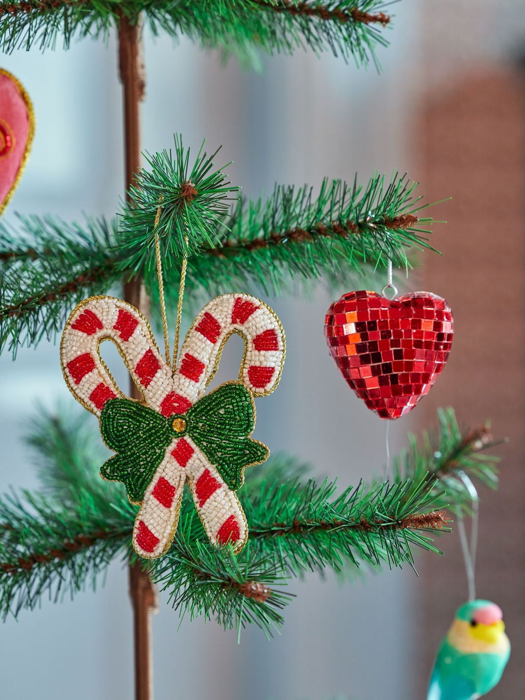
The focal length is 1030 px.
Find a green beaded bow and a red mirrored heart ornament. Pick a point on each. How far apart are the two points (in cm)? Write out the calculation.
Green beaded bow: at (198, 423), depth ≈ 48.0 cm
Red mirrored heart ornament: at (389, 346), depth ≈ 50.5 cm
Difference in the image plane ≈ 9.9 cm
Depth difference = 50.5 - 48.0 = 2.5 cm
Distance = √(difference in the image plane² + depth difference²) = √(9.9² + 2.5²) = 10.2 cm
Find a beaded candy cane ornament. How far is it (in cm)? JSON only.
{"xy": [175, 407], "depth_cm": 48.2}
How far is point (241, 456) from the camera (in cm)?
47.8
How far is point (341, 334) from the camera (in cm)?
51.0
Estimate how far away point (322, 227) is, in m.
0.50
